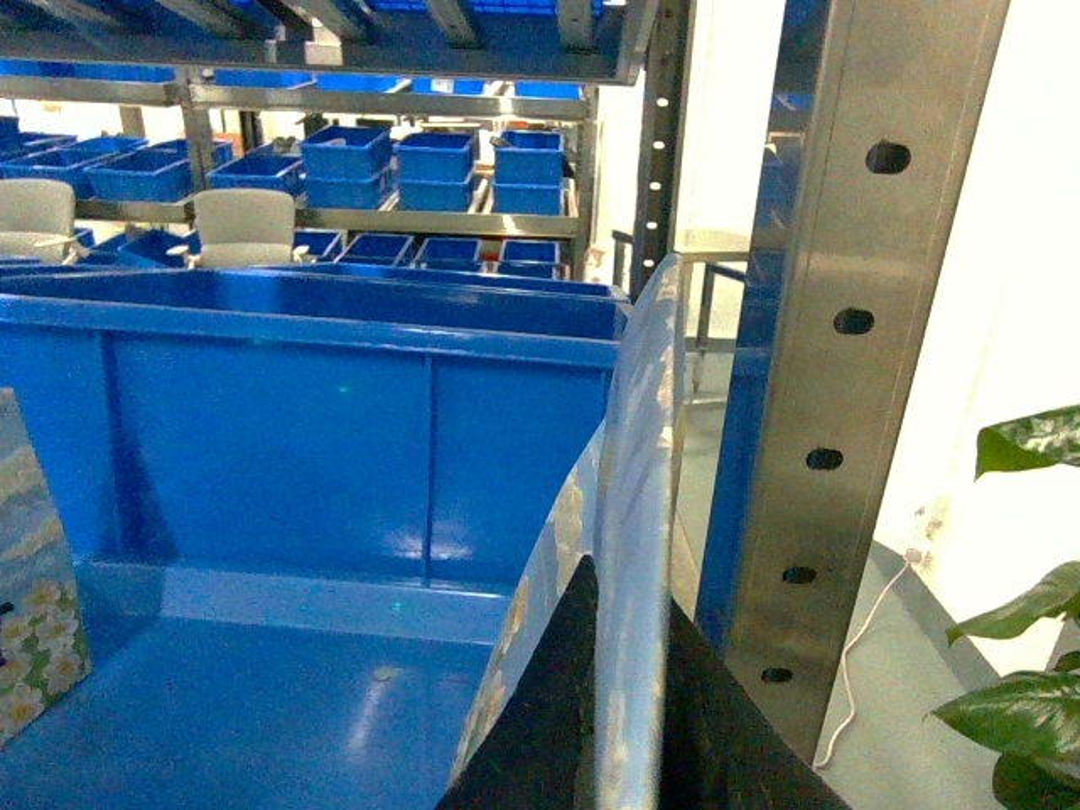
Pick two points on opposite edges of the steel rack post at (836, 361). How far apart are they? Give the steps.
Actual span ≈ 4.8 cm
Endpoints: (773, 345), (910, 380)
Apparent span = sqrt((910 - 773)^2 + (380 - 345)^2) = 141 px
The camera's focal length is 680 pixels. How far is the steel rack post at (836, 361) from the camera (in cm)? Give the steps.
Depth = focal length * actual span / apparent span = 680 * 4.8 / 141 = 23.1 cm
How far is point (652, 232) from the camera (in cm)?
83.6
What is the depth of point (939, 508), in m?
1.539
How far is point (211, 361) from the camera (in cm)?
38.5
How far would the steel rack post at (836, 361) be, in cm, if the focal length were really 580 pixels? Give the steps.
Depth = focal length * actual span / apparent span = 580 * 4.8 / 141 = 19.7 cm
